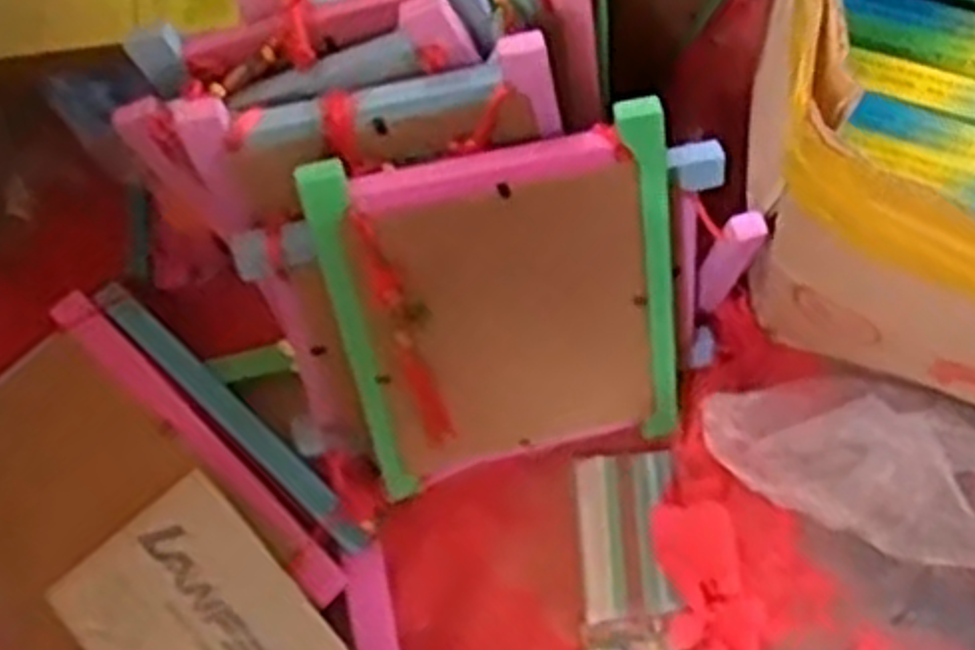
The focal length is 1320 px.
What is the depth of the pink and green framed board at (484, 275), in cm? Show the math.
Edge pixels: (324, 316), (673, 237)
Physical size ≈ 16.6 cm
Size in the image = √((673 − 324)² + (316 − 237)²) = 358 px
Distance from the camera = focal length × physical size / size in the image = 1320 × 16.6 / 358 = 61.2 cm
